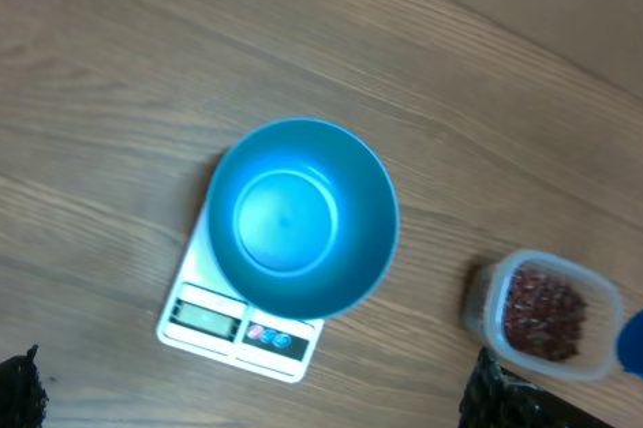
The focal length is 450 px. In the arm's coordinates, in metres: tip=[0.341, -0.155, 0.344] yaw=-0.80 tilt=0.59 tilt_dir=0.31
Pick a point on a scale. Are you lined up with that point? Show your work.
Scale: at (212, 326)
Where the gripper would land: (157, 283)
Error right in the picture ≈ 0.052 m
Error up in the picture ≈ -0.040 m
Picture right, in the arm's axes = (cos(yaw), sin(yaw)) = (cos(-0.80), sin(-0.80)) = (0.697, -0.717)
Picture up, in the arm's axes = (-sin(yaw), cos(yaw)) = (0.717, 0.697)
Move = error right × picture right + error up × picture up = 0.052 × (0.697, -0.717) + (-0.040) × (0.717, 0.697) = (0.008, -0.065) m
Target = tip + move = (0.341, -0.155) + (0.008, -0.065) = (0.349, -0.220) m
Distance to move = √(0.008² + (-0.065)²) = 0.065 m
Lined up (within 0.02 m)? 0.065 ≥ 0.02, so no
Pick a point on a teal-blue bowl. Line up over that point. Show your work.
Teal-blue bowl: at (303, 205)
Where the gripper would land: (157, 283)
Error right in the picture ≈ 0.137 m
Error up in the picture ≈ 0.078 m
Picture right, in the arm's axes = (cos(yaw), sin(yaw)) = (cos(-0.80), sin(-0.80)) = (0.697, -0.717)
Picture up, in the arm's axes = (-sin(yaw), cos(yaw)) = (0.717, 0.697)
Move = error right × picture right + error up × picture up = 0.137 × (0.697, -0.717) + 0.078 × (0.717, 0.697) = (0.151, -0.044) m
Target = tip + move = (0.341, -0.155) + (0.151, -0.044) = (0.492, -0.199) m
Distance to move = √(0.151² + (-0.044)²) = 0.157 m
Lined up already (within 0.02 m)? 0.157 ≥ 0.02, so no
